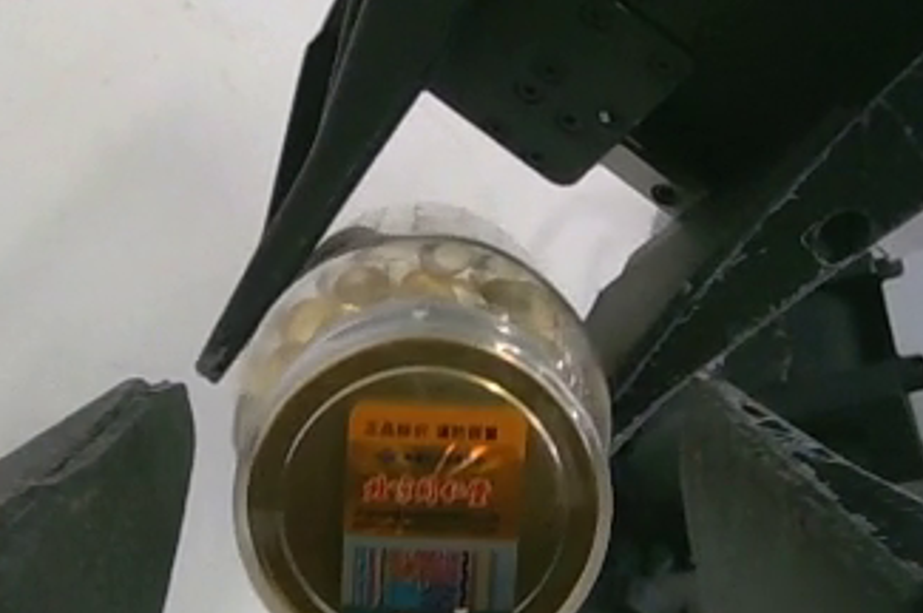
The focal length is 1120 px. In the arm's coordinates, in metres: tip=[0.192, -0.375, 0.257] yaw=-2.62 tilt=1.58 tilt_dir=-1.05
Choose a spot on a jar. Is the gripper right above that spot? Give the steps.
Jar: pixel (424, 407)
Where the gripper would land: (430, 404)
Error right in the image ≈ -0.016 m
Error up in the image ≈ -0.020 m
Image right, in the arm's axes = (cos(yaw), sin(yaw)) = (cos(-2.62), sin(-2.62)) = (-0.867, -0.498)
Image up, in the arm's axes = (-sin(yaw), cos(yaw)) = (0.498, -0.867)
Move = error right * image right + error up * image up = -0.016 * (-0.867, -0.498) + (-0.020) * (0.498, -0.867) = (0.004, 0.025) m
Target = tip + move = (0.192, -0.375) + (0.004, 0.025) = (0.196, -0.350) m
Distance to move = sqrt(0.004^2 + 0.025^2) = 0.025 m
Lined up (within 0.02 m)? 0.025 >= 0.02, so no
